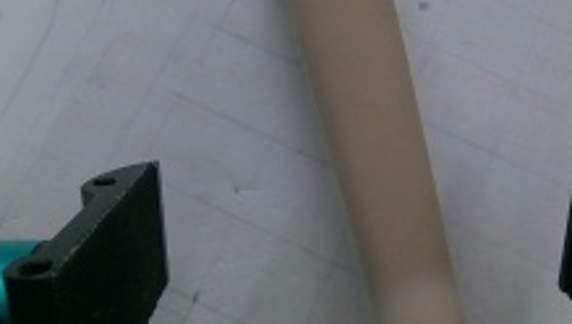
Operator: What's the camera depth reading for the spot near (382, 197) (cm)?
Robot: 11.1
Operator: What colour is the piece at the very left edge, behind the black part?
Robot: It is teal.
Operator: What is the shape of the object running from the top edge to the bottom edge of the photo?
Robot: Long, straight and narrow
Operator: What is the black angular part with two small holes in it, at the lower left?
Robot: It is a finger of the gripper.
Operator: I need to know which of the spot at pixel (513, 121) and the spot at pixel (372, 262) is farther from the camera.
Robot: spot at pixel (513, 121)
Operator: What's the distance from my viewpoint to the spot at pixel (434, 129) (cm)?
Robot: 13.5
